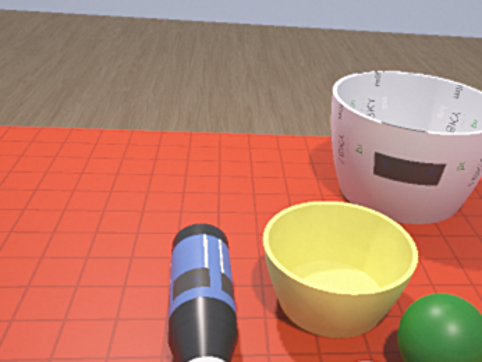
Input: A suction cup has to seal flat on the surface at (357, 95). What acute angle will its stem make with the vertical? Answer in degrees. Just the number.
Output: 86
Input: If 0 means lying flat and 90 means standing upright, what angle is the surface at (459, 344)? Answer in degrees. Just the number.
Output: 50
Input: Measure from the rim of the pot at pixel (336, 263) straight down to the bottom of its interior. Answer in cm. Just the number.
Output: 4.7
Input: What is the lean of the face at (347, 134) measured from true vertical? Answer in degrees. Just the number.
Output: 5
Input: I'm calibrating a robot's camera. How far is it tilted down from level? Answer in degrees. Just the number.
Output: 30
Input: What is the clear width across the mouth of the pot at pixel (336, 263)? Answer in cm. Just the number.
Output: 10.2
